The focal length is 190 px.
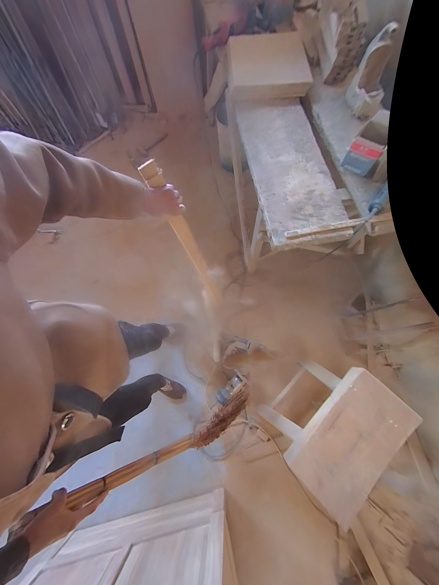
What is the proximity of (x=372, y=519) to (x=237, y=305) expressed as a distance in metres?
1.276

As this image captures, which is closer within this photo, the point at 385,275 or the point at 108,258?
the point at 385,275

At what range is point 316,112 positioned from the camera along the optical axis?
86.5cm

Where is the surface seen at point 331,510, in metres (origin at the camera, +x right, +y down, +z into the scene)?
(0.362, 0.706, 0.614)

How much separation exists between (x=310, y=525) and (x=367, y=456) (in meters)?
0.698

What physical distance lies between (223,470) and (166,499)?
319mm

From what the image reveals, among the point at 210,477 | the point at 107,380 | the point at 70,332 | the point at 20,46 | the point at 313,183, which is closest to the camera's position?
the point at 70,332

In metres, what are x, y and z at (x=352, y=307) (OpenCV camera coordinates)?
(0.797, 0.090, 1.133)

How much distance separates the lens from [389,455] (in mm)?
647

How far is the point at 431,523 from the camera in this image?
0.909 metres

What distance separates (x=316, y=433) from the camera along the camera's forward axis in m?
0.672

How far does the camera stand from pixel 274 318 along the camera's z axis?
128.4 centimetres

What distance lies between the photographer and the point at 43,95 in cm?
148.6

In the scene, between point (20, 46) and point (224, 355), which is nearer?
point (224, 355)

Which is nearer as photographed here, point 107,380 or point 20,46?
point 107,380

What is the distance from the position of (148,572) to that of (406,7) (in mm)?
2610

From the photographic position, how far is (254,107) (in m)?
0.904

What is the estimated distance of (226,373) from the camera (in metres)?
1.126

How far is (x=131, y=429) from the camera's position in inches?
41.00

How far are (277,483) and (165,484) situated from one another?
24.20 inches

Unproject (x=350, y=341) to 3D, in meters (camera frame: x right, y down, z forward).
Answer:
(0.789, 0.297, 1.144)

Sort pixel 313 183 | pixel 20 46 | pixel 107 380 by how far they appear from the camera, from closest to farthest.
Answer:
pixel 107 380
pixel 313 183
pixel 20 46

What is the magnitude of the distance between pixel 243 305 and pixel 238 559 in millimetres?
1376
